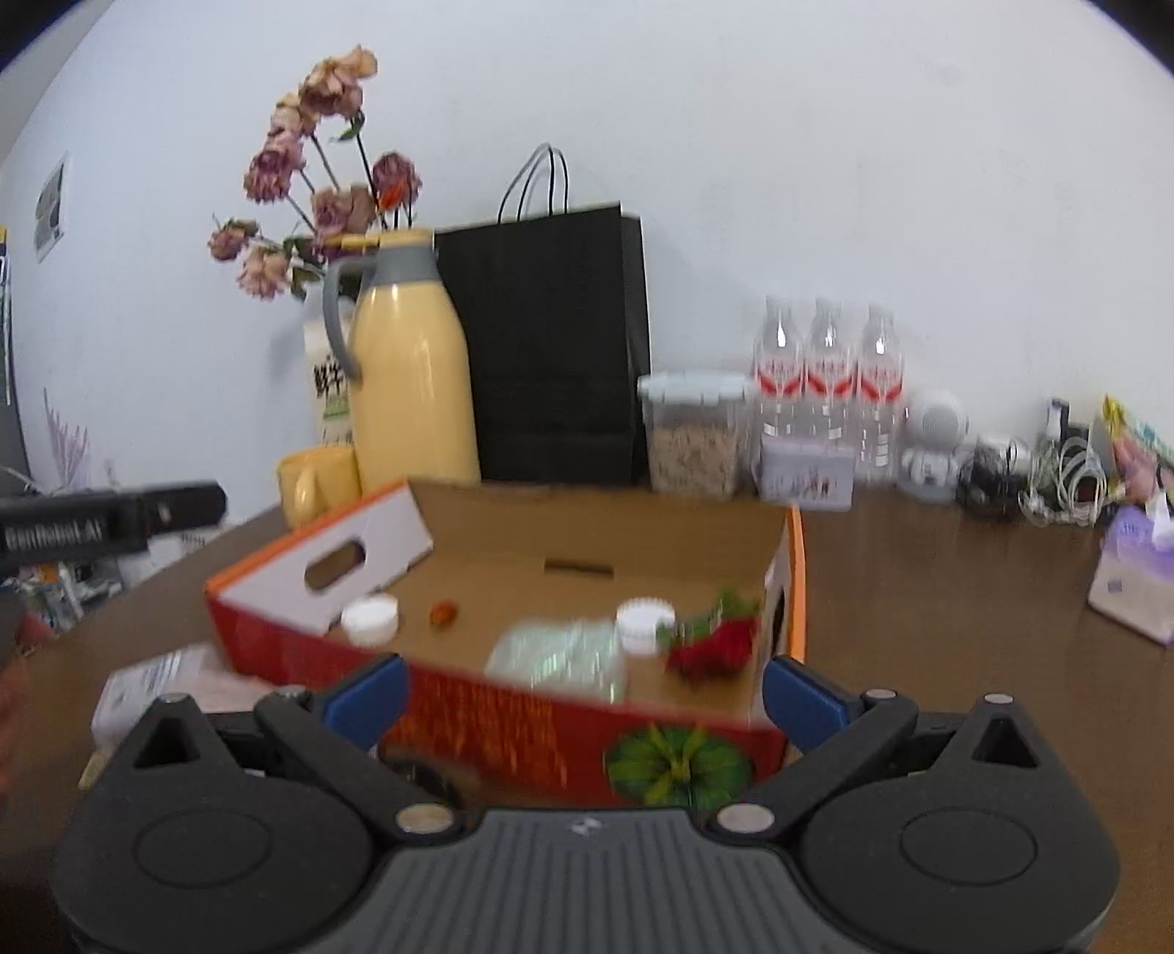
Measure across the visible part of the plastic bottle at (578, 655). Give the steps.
Physical span ≈ 6.0 cm
Edges: (496, 643), (623, 663)
Apparent span = √((623 − 496)² + (663 − 643)²) = 129 px
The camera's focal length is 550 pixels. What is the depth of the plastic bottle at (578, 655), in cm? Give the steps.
Depth = focal length × physical span / apparent span = 550 × 6.0 / 129 = 25.6 cm
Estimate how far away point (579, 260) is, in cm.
55.6
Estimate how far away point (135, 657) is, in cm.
32.4
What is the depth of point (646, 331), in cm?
64.4
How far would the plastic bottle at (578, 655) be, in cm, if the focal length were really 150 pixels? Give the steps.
Depth = focal length × physical span / apparent span = 150 × 6.0 / 129 = 7.0 cm
